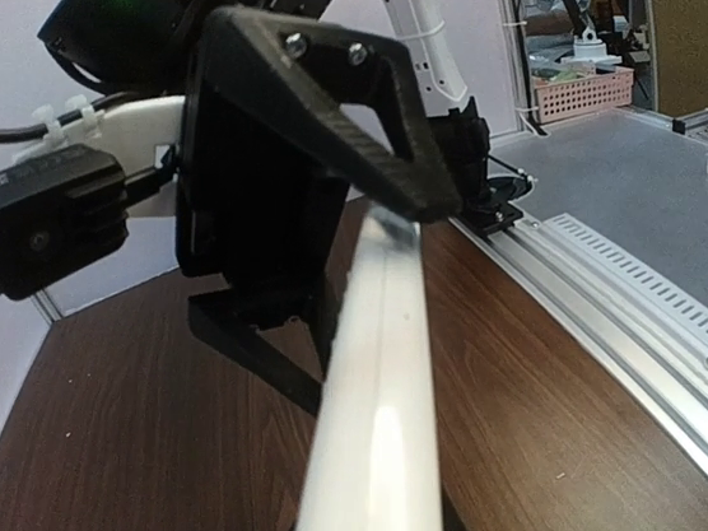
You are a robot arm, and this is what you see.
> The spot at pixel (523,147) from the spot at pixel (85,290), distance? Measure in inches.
Around 33.3 in.
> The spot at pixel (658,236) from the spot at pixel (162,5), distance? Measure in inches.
Around 19.9 in.
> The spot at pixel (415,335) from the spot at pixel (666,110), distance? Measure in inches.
Around 125.2 in.
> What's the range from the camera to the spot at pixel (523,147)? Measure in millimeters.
The spot at pixel (523,147) sits about 710 mm away.
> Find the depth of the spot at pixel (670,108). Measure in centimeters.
Depth: 218.3 cm.
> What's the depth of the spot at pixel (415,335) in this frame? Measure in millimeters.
I'd say 70 mm.
